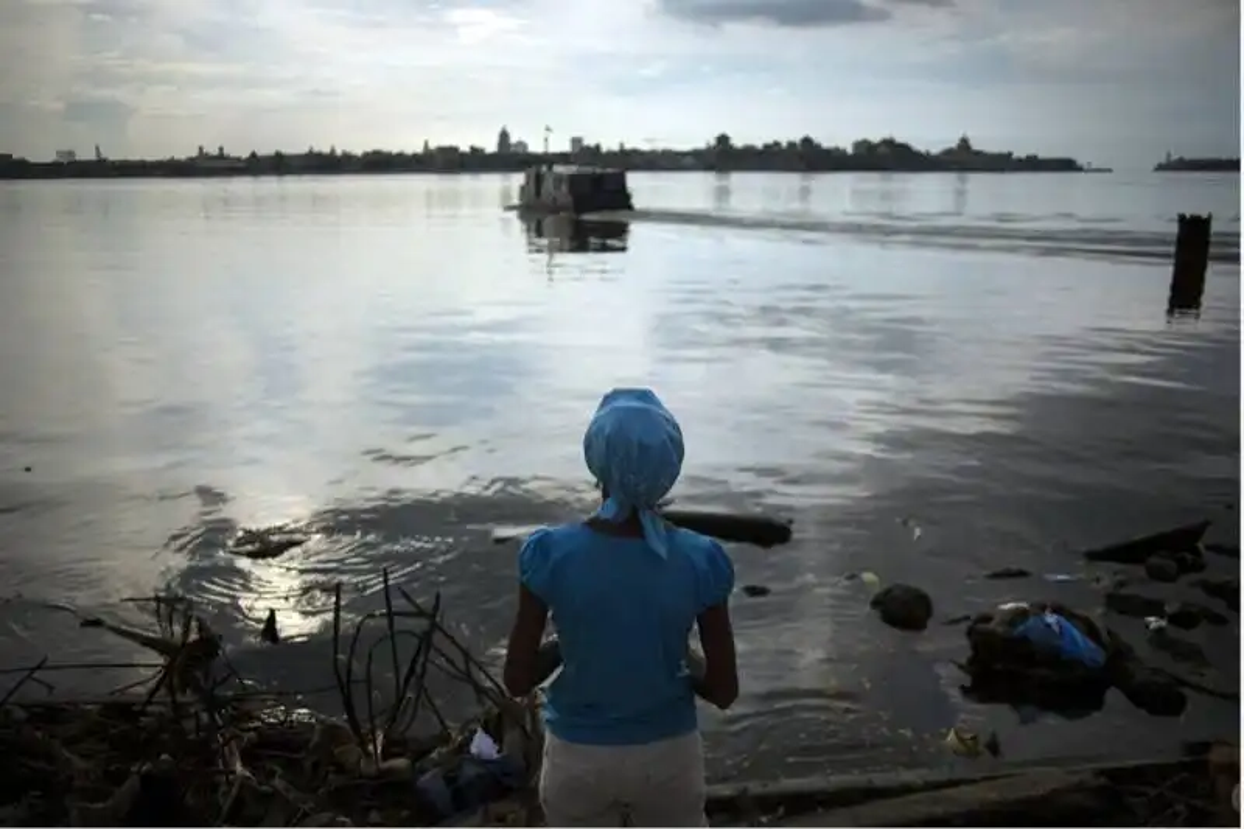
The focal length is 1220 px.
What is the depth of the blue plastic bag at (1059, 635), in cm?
428.1
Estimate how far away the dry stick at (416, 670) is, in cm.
315.9
